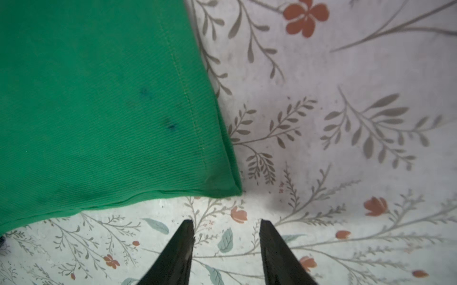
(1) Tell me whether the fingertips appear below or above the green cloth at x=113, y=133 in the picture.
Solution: Below.
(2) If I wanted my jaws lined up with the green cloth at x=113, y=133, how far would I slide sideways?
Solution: 78 mm left.
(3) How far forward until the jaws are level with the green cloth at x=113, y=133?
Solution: 41 mm.
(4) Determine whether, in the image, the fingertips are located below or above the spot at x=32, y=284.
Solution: Above.
